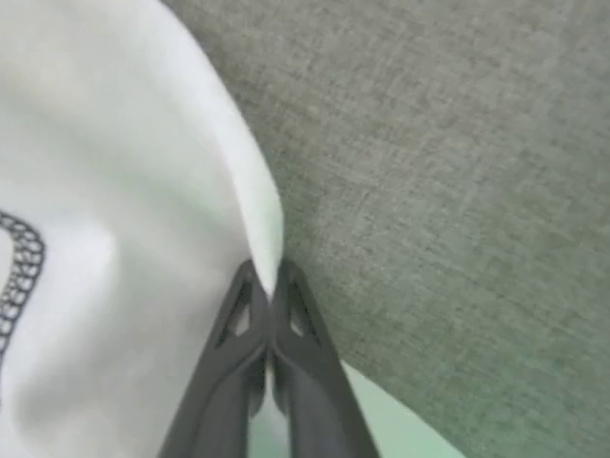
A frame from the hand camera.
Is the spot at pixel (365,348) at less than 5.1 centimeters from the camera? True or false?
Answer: False
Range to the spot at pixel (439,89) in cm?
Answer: About 8.5 centimeters from the camera.
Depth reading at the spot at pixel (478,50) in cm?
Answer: 8.4 centimeters or so.
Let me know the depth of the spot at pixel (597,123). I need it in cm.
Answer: 8.7 centimeters, roughly.
